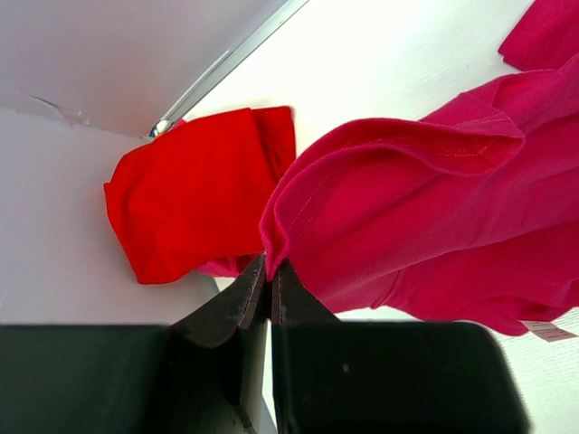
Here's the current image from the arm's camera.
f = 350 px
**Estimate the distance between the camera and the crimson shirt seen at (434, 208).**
About 189 mm.

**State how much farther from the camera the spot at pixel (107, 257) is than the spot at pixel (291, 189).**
I'd say 312 mm.

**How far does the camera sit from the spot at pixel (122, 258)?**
Its depth is about 478 mm.

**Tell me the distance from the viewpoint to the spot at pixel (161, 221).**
Close to 439 mm.

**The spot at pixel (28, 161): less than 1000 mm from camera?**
Yes

